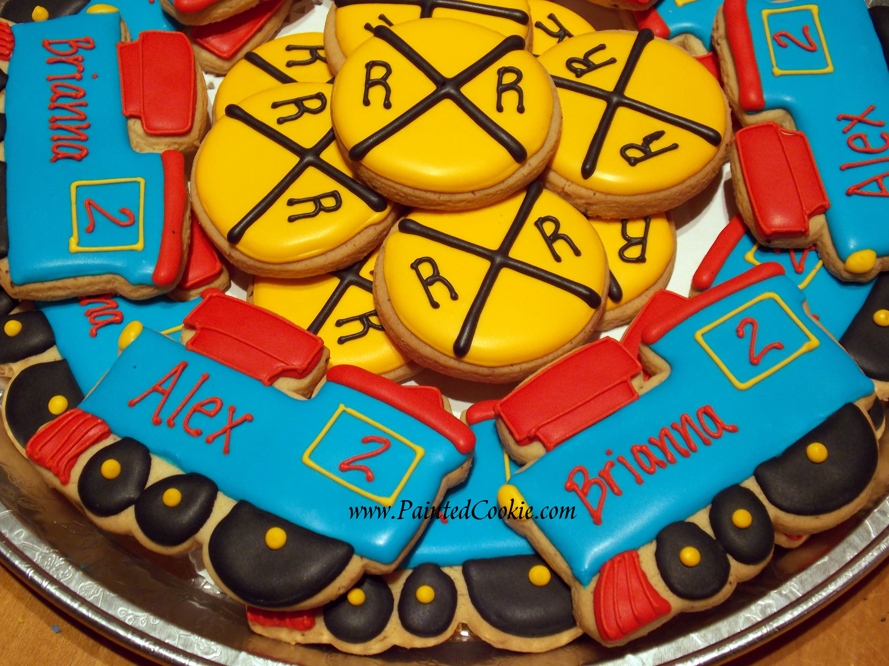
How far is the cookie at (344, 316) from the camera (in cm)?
45.1
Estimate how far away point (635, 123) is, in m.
0.467
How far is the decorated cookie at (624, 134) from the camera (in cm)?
47.3
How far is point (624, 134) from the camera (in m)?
0.467
